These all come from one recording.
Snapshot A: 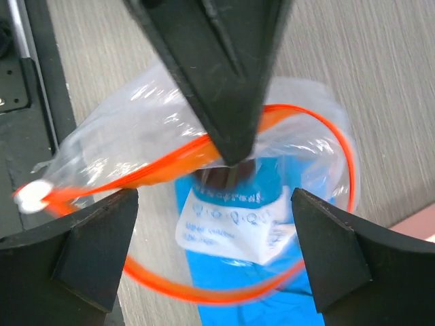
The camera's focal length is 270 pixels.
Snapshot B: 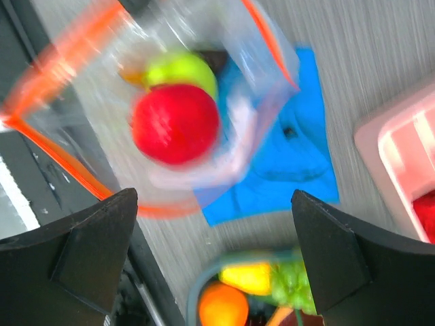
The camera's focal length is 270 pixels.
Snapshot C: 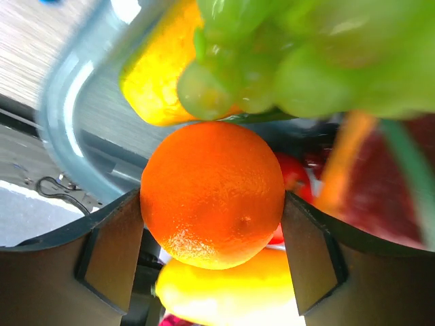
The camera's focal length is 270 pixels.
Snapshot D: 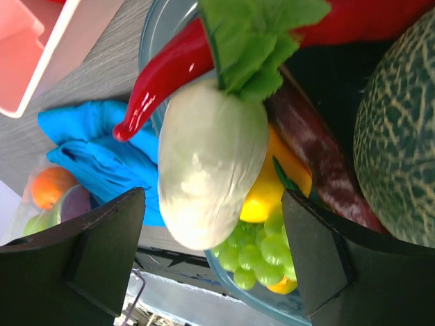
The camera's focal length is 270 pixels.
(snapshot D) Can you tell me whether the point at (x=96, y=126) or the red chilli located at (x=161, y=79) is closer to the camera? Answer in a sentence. The red chilli located at (x=161, y=79) is nearer the lens.
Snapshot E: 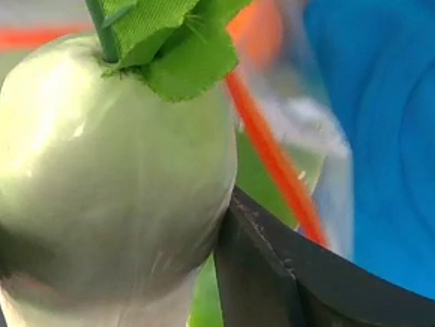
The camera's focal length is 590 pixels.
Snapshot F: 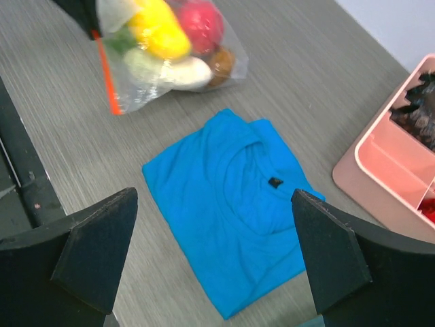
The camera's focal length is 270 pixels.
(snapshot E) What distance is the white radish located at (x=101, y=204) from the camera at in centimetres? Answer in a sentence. It's 9.5 cm away.
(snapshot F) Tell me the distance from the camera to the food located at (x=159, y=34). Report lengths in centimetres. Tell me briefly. Estimated at 33.3 cm.
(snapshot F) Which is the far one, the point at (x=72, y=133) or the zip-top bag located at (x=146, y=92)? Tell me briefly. The point at (x=72, y=133), by depth.
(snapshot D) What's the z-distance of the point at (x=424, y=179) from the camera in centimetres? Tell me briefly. Looks like 8.4 cm.
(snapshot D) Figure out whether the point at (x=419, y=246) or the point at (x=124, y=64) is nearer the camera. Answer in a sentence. The point at (x=419, y=246) is in front.
